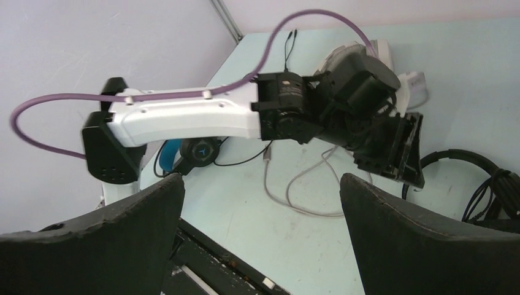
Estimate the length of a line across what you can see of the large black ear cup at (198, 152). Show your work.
True size ≈ 9.7 cm
Endpoints: (179, 152), (218, 152)
Size in pixels = 218 - 179 = 39 px
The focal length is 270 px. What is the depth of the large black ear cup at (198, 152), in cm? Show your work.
Depth = focal length · true size / size in pixels = 270 · 9.7 / 39 = 67.2 cm
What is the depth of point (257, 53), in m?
0.923
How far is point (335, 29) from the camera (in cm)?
80.2
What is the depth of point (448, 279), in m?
0.063
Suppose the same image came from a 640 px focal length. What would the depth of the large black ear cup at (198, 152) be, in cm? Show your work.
Depth = focal length · true size / size in pixels = 640 · 9.7 / 39 = 159.2 cm
